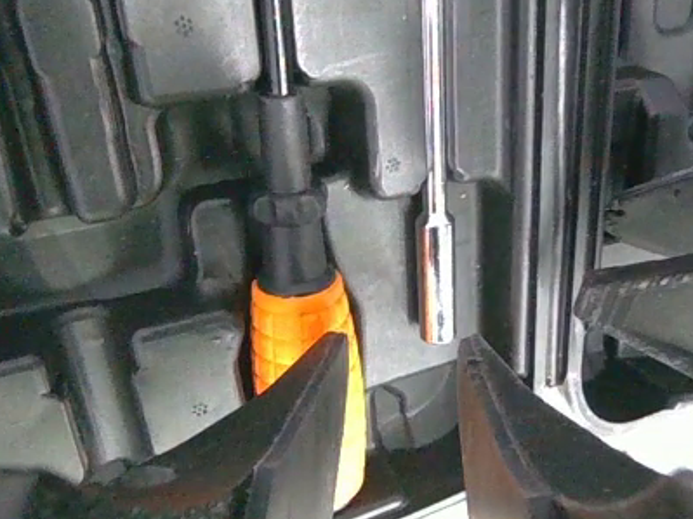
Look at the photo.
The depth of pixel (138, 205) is 13.3 cm.
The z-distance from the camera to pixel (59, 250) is 14.5 cm.
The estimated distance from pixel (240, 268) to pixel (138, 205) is 2.6 cm.
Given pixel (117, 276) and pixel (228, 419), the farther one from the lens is pixel (117, 276).
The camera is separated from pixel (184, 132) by 14.4 cm.
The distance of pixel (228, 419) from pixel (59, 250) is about 6.7 cm.
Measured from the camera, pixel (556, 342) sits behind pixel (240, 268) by 2.6 cm.
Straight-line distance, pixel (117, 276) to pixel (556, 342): 10.9 cm.
